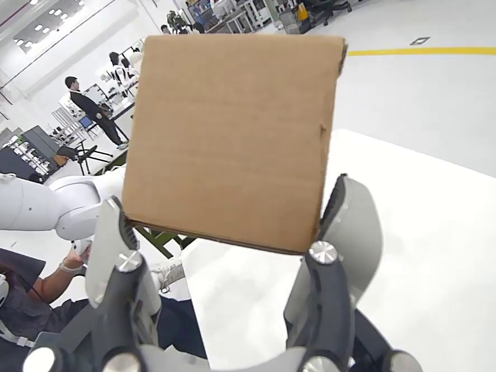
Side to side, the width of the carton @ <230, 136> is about 0.08m.
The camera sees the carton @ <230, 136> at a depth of 0.10m.
